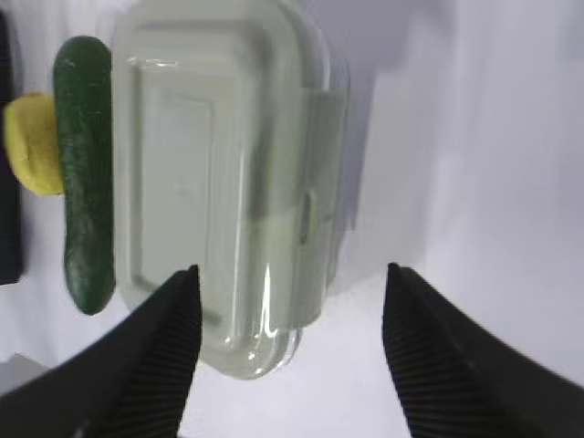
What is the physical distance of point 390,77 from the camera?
17.8cm

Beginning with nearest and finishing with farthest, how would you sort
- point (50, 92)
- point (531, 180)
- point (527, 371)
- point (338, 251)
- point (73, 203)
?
point (527, 371)
point (531, 180)
point (338, 251)
point (73, 203)
point (50, 92)

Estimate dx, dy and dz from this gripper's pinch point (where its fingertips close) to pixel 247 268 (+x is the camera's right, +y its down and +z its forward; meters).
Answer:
(-0.015, -0.002, 0.034)

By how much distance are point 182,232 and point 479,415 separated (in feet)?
0.427

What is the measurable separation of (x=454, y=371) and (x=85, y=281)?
0.253m

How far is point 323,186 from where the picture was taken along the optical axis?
0.151 metres

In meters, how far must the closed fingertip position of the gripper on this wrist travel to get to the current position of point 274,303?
0.036

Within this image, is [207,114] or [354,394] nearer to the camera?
[207,114]

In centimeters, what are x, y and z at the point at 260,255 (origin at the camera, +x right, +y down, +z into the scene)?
(-1.1, 1.8, 15.3)

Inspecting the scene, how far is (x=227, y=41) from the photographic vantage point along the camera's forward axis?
0.143m

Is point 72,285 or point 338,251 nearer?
point 338,251

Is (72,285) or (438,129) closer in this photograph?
(438,129)

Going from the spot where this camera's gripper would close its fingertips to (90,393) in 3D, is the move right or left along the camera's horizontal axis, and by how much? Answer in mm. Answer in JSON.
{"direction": "left", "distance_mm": 28}

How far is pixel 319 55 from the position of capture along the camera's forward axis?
0.138 meters

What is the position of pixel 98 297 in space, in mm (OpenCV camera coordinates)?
(-123, 59, 282)

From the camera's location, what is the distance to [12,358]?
45.4 cm

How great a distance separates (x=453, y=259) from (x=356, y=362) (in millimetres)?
71

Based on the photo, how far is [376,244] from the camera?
193 millimetres

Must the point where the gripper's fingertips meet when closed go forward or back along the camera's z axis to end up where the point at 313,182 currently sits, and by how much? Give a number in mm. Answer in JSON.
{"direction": "forward", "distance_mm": 25}

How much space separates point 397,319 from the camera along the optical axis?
106 mm

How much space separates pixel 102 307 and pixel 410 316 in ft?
0.818

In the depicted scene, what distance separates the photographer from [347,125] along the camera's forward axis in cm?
19.3

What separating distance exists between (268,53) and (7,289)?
1.381 ft

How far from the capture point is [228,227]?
0.157 meters

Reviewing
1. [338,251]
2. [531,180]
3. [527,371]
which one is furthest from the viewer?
[338,251]

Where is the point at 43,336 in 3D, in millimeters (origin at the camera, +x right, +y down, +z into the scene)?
(-225, 120, 406)

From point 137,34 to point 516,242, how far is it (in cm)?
15.8
